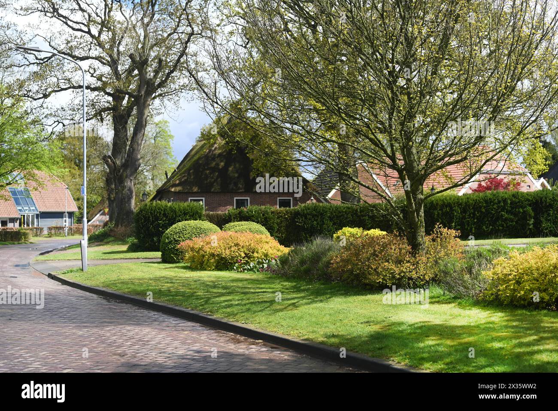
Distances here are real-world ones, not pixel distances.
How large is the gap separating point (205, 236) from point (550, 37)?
47.6ft

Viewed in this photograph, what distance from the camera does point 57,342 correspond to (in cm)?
838

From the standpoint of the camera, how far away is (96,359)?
7.20 metres

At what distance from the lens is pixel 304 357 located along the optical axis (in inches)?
300

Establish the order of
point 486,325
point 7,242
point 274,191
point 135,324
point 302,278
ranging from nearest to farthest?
point 486,325, point 135,324, point 302,278, point 274,191, point 7,242

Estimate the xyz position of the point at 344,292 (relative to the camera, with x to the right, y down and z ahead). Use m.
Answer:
(1.55, 2.06, 12.10)

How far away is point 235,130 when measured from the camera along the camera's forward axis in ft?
61.4

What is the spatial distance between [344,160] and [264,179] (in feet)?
80.7

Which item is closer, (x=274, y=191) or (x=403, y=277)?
(x=403, y=277)

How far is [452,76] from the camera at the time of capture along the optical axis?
37.5 ft

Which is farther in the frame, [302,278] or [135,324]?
[302,278]

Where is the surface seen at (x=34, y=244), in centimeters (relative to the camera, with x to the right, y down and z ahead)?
(-2282, 362, 4769)

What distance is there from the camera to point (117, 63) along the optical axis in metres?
36.8

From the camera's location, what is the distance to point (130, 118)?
55.6 m

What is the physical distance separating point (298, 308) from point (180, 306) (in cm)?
288

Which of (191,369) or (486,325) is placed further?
(486,325)

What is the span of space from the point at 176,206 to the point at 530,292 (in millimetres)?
22800

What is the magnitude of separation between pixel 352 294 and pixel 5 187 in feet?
153

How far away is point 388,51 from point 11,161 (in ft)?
140

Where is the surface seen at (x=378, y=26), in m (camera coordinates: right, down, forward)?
(2.09, -3.76, 10.77)

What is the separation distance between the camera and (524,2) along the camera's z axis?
10367 mm
